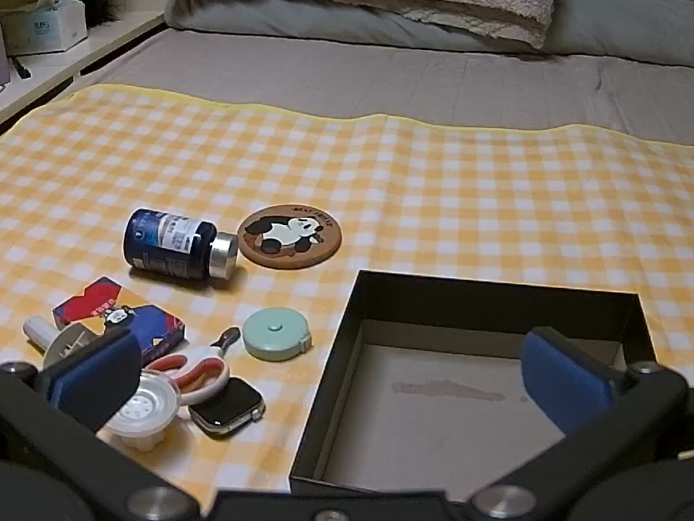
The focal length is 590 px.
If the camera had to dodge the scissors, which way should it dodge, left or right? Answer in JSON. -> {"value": "right"}
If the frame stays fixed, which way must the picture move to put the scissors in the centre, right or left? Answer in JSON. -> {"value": "right"}
